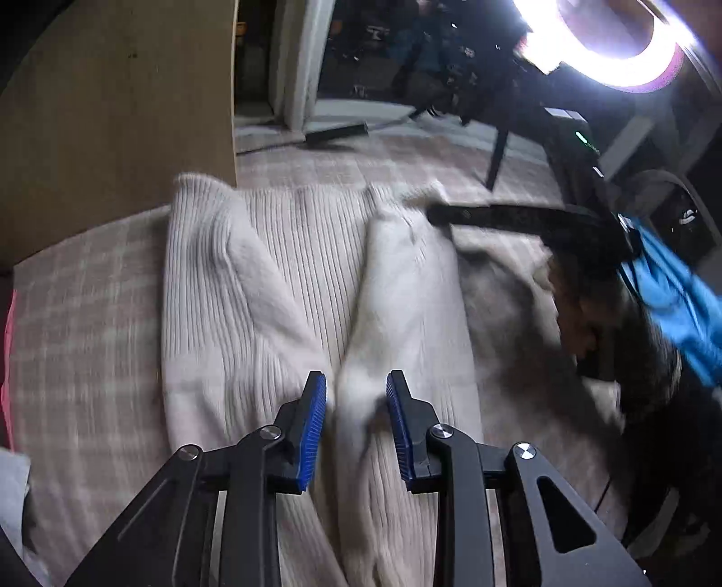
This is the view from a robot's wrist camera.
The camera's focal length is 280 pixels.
The cream ribbed sweater at x=289, y=279 and pixel x=385, y=353: which one is nearer to the camera? -> pixel x=385, y=353
How far is pixel x=183, y=248 from where the picture was taken, in inches? -> 6.5
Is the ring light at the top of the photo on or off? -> Switched on
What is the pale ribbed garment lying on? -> The pale ribbed garment is lying on a checked cloth surface.
Distance from pixel x=132, y=365 to pixel x=385, y=353, in inches? -> 6.8
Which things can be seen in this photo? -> A pale ribbed garment, a checked cloth surface, black grippers with blue tips, a ring light, a tan panel and some bright blue fabric are in view.
Along the viewing direction, how far away is pixel x=171, y=271, in inches? -> 6.3
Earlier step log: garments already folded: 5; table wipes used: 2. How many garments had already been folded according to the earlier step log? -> 5 garments
